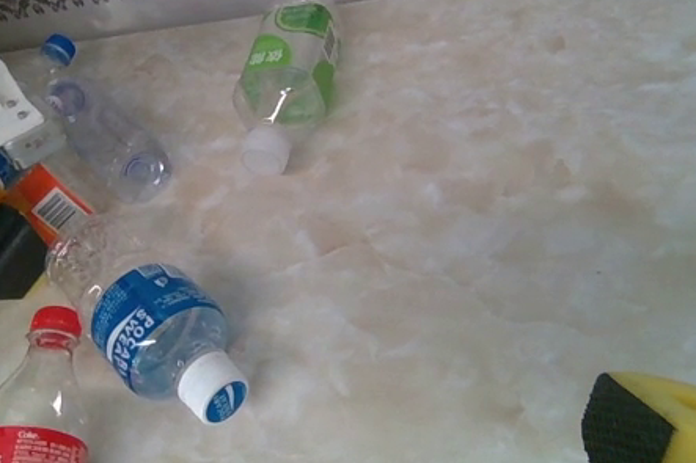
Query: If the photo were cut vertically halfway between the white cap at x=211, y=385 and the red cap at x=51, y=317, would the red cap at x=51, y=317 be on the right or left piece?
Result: left
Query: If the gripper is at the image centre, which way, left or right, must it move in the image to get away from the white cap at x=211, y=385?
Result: right
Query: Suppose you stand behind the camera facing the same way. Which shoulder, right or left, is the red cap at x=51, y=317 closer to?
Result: left
